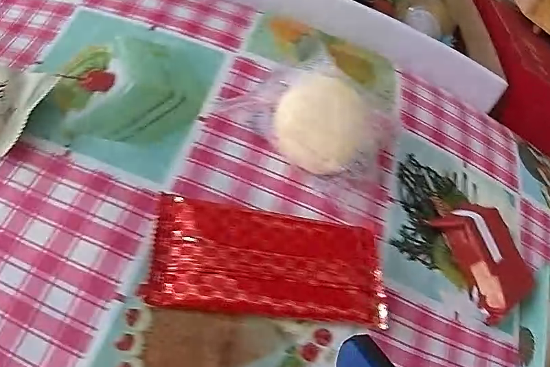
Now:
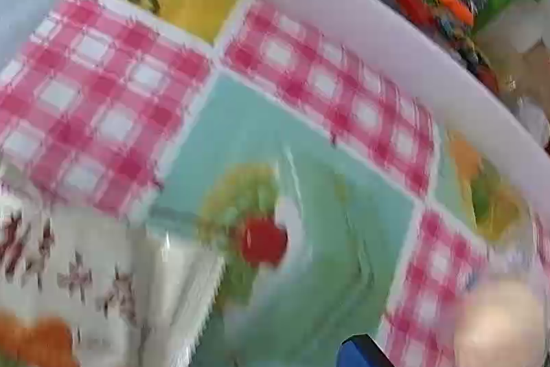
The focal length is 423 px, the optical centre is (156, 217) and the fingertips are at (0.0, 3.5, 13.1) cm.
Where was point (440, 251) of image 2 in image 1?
[255, 80]
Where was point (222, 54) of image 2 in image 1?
[82, 1]
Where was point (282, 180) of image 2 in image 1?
[114, 51]
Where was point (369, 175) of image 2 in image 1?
[182, 42]
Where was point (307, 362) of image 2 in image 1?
[124, 139]
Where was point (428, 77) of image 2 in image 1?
out of view
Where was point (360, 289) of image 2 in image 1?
[174, 103]
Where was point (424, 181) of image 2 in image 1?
[236, 41]
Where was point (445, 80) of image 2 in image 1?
out of view
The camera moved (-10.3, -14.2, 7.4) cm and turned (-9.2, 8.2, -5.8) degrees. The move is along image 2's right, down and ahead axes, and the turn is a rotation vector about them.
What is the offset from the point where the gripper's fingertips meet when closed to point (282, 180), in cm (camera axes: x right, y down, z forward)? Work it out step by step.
Match in image 1: (114, 51)
Lens distortion: too large to triangulate
Depth ≈ 16.6 cm
Right of the camera ≈ 5.1 cm
Down from the camera ≈ -1.5 cm
Offset = (right, down, depth) − fingertips = (5.1, -1.5, 16.6) − (0.0, 3.5, 13.1) = (5.1, -5.0, 3.5) cm
Between the fingers? no
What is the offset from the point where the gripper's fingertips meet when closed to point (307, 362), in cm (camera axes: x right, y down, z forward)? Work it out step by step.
Match in image 1: (124, 139)
Lens distortion: significant, but it mostly cancels in the depth
Without the rotation = (124, 139) rotated by (9.2, -8.2, 5.8) degrees = (71, 57)
Parallax in y = 57 − 362 = -305 px
Pixels from centre = 57 − 217 = -160 px
Depth = (focal length × move down − pixels from centre × move ahead) ÷ parallax = (423 × (-14.2) − (-160) × 7.4) ÷ (-305) = (-6006.6 − (-1184)) ÷ (-305) = -4822.6 ÷ (-305) = 15.8 cm
Right of the camera ≈ 6.1 cm
Down from the camera ≈ 5.9 cm
Offset = (right, down, depth) − fingertips = (6.1, 5.9, 15.8) − (0.0, 3.5, 13.1) = (6.1, 2.4, 2.7) cm
Between the fingers? no
